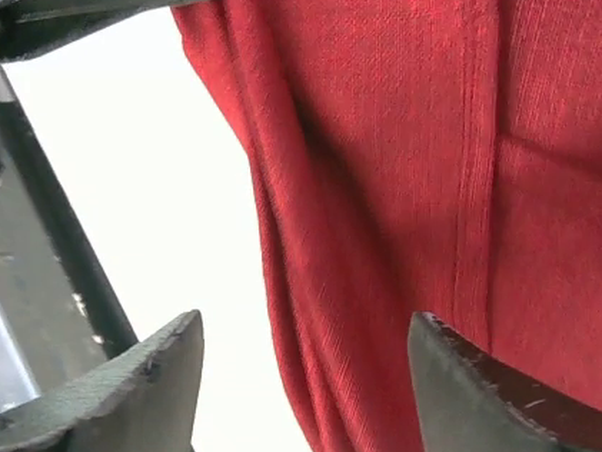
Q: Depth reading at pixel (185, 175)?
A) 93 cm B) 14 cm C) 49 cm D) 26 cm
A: D
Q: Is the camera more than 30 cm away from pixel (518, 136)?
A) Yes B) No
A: B
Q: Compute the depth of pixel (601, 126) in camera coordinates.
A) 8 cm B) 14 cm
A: B
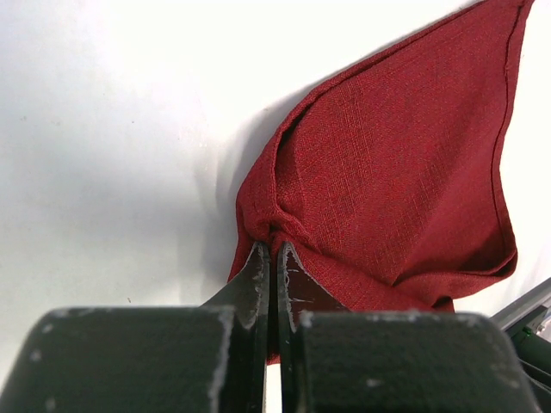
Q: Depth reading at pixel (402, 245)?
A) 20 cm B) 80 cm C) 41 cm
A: A
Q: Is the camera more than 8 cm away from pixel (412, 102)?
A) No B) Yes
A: B
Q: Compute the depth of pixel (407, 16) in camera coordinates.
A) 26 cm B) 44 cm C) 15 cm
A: C
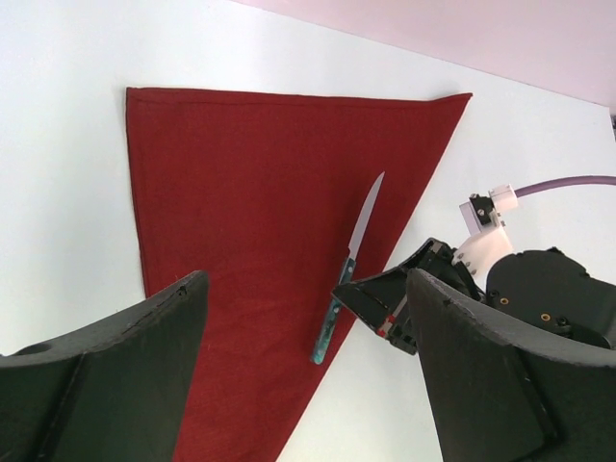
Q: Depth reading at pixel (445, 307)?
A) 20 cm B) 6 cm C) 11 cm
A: C
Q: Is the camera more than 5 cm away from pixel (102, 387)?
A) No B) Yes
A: B
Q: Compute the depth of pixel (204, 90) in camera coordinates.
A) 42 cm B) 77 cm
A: A
